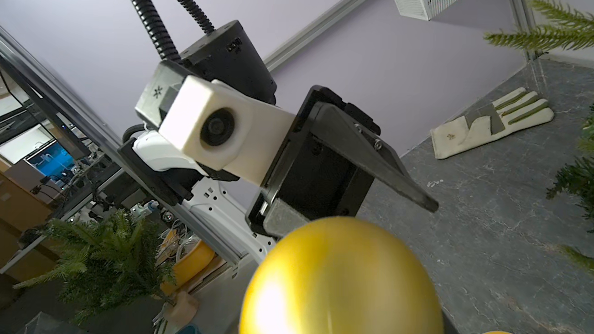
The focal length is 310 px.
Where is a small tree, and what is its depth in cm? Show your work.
Position in the image: (109, 270)
Edge pixels: (80, 222), (100, 312)
Apparent size = √((100 - 80)² + (312 - 222)²) = 92 px
Real size ≈ 20.0 cm
Depth = focal length · real size / apparent size = 310 · 20.0 / 92 = 67.4 cm
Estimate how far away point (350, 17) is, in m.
0.73
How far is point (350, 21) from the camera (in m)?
0.73
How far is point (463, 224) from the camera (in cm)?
57.7
